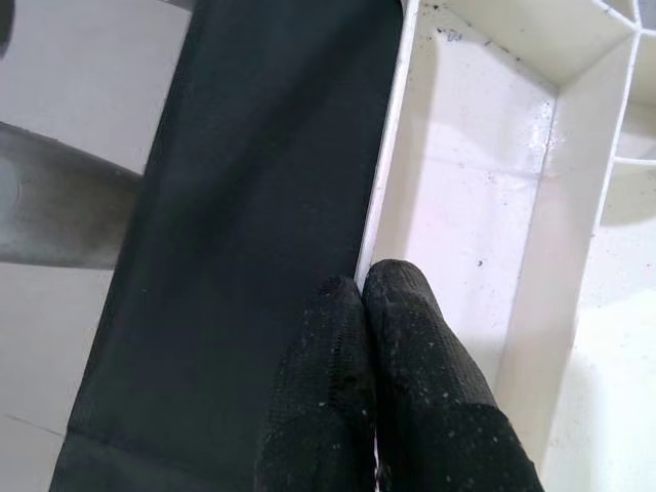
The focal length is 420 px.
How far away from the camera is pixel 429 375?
0.060 metres

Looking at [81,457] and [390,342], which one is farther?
[81,457]

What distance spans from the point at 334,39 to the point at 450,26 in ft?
0.141

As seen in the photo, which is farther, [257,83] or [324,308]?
[257,83]

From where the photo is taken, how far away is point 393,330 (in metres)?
0.069

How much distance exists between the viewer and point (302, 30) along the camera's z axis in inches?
5.80

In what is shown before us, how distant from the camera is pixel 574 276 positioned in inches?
5.10

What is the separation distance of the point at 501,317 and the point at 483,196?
44 millimetres

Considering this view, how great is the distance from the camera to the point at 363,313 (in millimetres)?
79

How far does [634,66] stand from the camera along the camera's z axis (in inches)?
5.37

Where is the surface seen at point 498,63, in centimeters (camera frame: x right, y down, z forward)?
(6.3, -6.7, 15.1)

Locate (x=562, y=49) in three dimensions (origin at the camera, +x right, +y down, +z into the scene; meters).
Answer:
(0.081, -0.067, 0.140)

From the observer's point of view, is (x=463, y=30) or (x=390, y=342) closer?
(x=390, y=342)

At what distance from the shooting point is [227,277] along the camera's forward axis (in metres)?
0.150

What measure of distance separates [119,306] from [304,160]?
86 mm

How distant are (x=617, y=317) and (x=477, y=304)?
0.057m

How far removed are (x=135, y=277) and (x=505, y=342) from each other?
0.450 feet

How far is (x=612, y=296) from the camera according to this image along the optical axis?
154 millimetres

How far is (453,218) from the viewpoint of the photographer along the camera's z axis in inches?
5.79

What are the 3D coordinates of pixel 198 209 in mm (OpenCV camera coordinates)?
(-46, -13, 151)

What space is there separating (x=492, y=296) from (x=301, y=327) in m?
0.097
